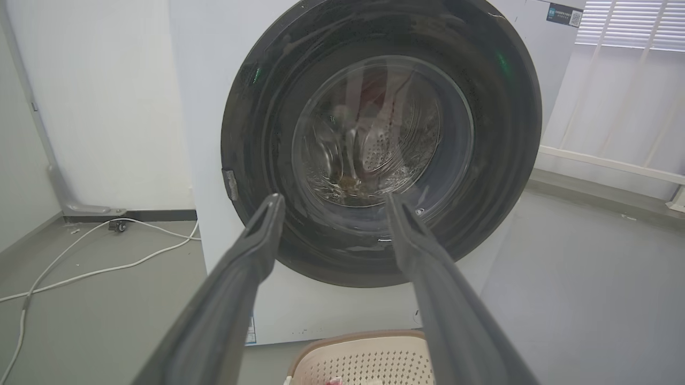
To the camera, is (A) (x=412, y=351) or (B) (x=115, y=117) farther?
(B) (x=115, y=117)

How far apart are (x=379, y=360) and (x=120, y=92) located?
109.6 cm

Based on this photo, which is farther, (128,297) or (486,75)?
(128,297)

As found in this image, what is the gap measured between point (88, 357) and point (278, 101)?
0.755 metres

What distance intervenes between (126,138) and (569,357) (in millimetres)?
1495

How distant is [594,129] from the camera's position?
1.558 metres

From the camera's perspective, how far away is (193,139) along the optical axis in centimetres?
38.2

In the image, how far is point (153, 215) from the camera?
1.076 m

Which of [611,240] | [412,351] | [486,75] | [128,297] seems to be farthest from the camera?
[611,240]

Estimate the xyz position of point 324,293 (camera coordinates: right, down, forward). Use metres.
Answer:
(-0.036, 0.234, 0.563)

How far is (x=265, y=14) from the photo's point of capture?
0.333 meters

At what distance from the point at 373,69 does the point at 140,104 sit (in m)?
0.881

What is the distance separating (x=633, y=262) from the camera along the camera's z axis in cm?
94.4

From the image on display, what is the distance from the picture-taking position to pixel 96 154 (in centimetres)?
92.6

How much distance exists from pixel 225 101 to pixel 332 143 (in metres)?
0.182

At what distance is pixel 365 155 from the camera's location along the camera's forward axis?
0.490m

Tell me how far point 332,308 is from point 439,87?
1.634 feet

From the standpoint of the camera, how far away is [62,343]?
0.598 metres

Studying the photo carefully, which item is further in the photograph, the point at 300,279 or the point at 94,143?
the point at 94,143

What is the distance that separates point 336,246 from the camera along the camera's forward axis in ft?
1.607

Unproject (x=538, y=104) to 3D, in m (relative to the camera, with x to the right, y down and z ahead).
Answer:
(0.302, -0.123, 0.395)

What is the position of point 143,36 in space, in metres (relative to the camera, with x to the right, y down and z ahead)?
(-0.609, -0.457, 0.783)

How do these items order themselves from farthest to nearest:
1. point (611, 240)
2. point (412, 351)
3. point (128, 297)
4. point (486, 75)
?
point (611, 240), point (128, 297), point (412, 351), point (486, 75)
